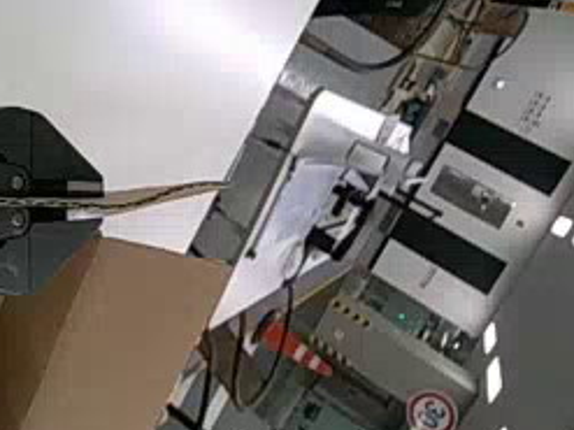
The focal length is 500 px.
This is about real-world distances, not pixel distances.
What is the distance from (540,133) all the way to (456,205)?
192.1cm

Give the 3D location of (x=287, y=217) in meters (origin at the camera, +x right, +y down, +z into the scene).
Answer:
(0.001, 0.004, 1.188)

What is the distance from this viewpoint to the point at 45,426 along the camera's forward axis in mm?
255

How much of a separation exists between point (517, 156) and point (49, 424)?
9.658 meters

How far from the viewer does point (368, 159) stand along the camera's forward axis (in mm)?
1342

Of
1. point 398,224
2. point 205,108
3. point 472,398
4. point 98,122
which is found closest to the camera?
point 98,122

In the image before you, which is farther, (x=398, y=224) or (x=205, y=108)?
(x=398, y=224)

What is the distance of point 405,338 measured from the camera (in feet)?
26.257

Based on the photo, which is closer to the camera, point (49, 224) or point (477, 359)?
point (49, 224)

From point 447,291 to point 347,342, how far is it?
2.523 meters

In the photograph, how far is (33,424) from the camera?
24.9cm

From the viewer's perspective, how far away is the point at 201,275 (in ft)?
0.937

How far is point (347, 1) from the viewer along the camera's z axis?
1136 millimetres

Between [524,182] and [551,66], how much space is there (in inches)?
81.57

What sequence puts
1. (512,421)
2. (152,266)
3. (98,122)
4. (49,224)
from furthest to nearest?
(512,421) > (98,122) > (152,266) > (49,224)

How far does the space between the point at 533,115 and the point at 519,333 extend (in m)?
3.966

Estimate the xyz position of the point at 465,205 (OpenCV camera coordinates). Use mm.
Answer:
(3323, -178, 9211)

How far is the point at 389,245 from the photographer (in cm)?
968.3

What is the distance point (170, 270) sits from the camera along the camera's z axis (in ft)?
0.882

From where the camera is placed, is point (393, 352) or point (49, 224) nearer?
point (49, 224)

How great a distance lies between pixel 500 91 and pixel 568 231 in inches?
109.90

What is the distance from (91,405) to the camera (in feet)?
0.886

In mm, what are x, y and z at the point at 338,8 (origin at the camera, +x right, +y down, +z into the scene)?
(122, -492, 1174)
